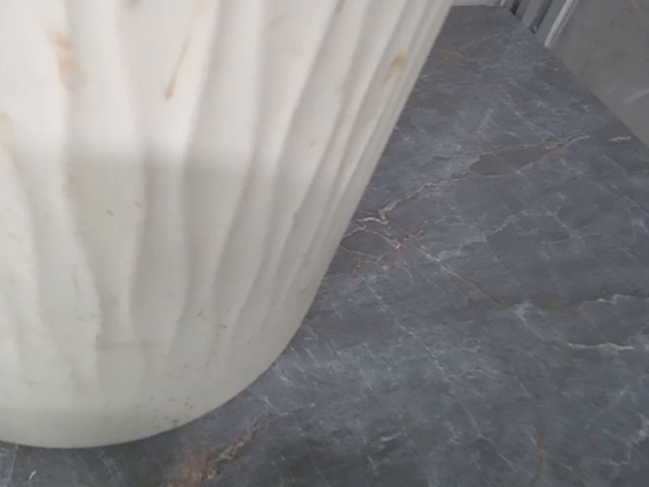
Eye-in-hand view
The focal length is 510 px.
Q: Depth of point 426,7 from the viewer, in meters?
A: 0.099 m
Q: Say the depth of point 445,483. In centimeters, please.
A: 19.4 cm
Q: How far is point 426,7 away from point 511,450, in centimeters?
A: 15.8 cm
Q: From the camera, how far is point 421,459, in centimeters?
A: 19.6 cm
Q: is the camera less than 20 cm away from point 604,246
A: No
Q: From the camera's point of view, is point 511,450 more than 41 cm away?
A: No
